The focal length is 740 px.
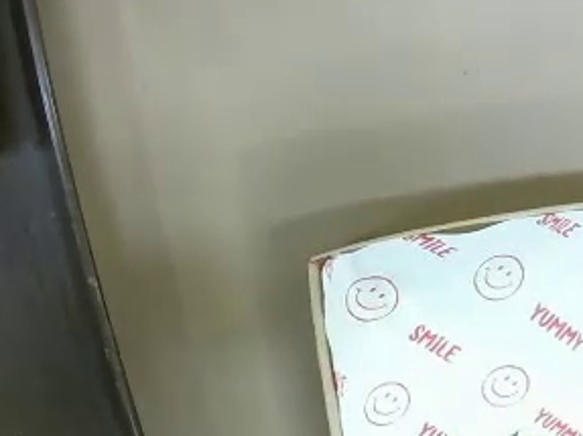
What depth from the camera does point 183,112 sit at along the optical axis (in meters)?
0.236

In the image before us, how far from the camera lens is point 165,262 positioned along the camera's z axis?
25.0cm

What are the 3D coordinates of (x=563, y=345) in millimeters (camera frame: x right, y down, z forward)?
(100, 47, 255)

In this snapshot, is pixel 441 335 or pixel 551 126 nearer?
pixel 551 126

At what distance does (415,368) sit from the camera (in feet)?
0.848

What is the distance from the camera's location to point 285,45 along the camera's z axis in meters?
0.229

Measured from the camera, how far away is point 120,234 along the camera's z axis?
248 mm

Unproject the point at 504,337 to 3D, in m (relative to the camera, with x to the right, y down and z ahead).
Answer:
(0.076, 0.043, 0.254)

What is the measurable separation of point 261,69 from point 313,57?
1.7 cm

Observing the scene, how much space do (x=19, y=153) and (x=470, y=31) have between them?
0.504 feet

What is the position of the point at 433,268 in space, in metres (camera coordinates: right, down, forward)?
(0.048, 0.017, 0.247)

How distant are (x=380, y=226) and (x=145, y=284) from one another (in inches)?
3.31

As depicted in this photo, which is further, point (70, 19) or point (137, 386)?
point (137, 386)

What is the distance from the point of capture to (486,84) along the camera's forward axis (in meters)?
0.230

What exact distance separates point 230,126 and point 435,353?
0.108m

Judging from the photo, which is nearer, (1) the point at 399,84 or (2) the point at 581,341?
(1) the point at 399,84

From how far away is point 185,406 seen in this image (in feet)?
0.874

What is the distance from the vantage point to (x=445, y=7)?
0.224m

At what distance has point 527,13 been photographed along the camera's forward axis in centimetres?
22.3

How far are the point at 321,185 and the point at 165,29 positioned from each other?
0.072m

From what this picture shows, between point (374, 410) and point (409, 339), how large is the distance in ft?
0.102
